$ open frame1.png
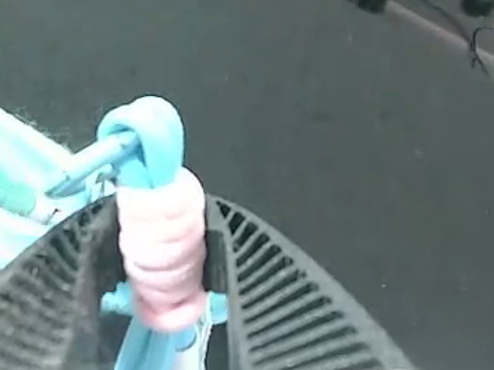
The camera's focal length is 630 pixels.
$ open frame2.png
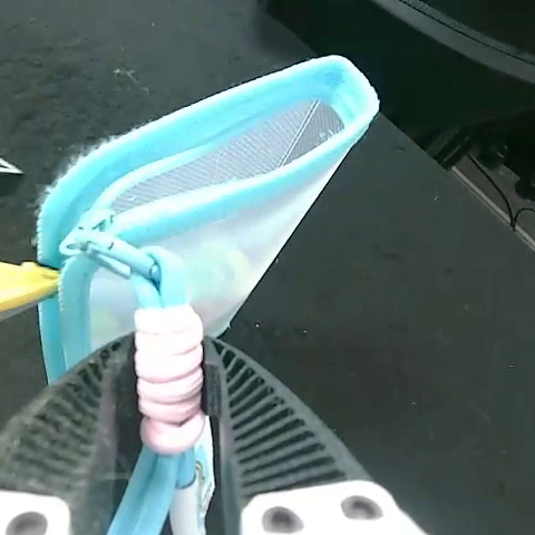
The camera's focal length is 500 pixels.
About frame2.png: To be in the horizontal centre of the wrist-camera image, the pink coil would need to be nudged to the right.
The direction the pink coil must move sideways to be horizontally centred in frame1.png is right.
